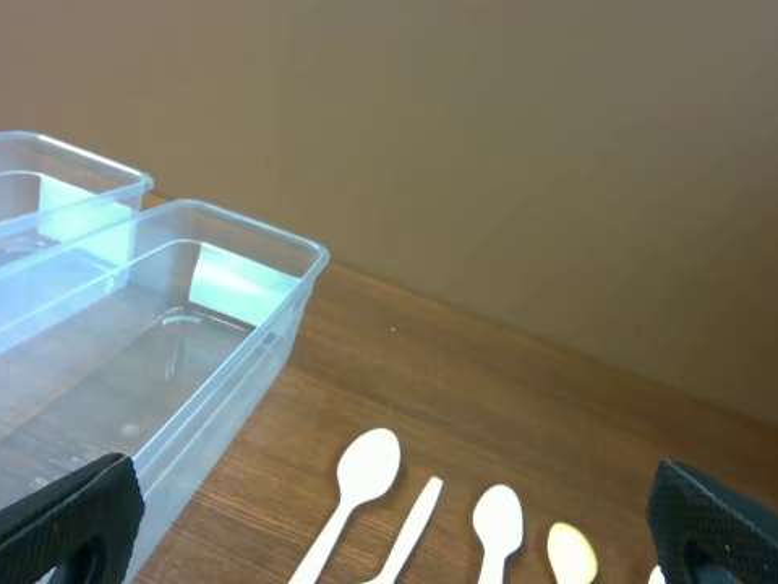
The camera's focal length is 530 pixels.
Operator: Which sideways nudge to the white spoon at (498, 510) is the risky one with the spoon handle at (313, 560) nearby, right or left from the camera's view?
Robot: left
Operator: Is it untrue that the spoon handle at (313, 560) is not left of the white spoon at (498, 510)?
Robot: yes
